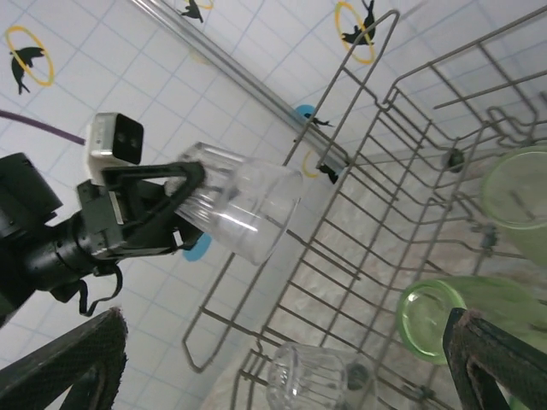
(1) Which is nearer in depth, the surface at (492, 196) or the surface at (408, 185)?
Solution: The surface at (492, 196)
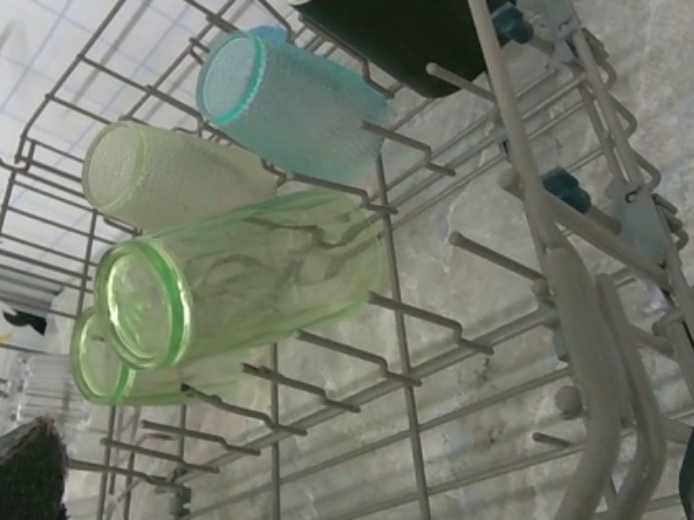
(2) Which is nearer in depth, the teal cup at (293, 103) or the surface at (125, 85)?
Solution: The teal cup at (293, 103)
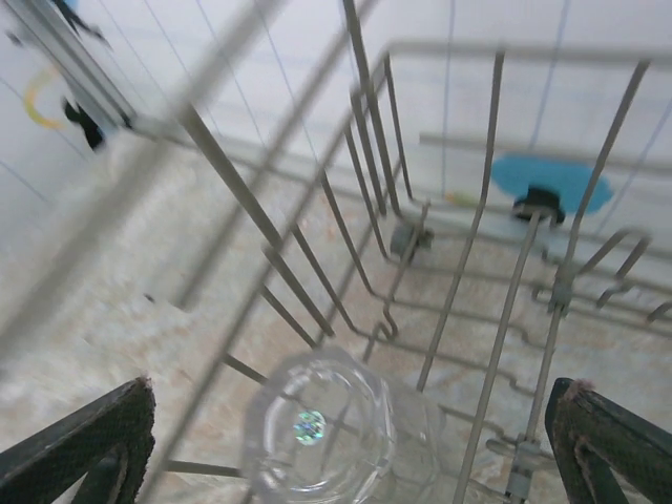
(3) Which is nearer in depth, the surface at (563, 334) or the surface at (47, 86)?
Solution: The surface at (563, 334)
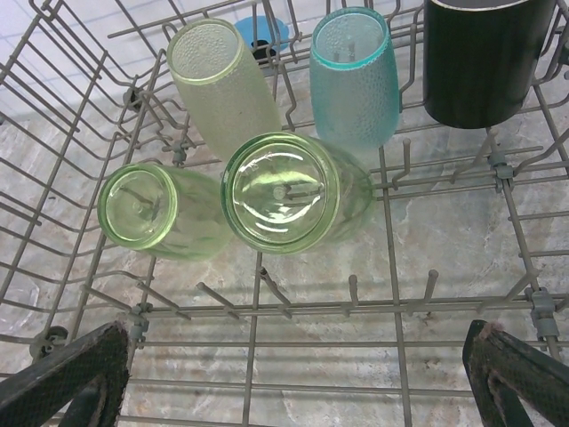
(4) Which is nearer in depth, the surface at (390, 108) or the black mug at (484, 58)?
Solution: The black mug at (484, 58)
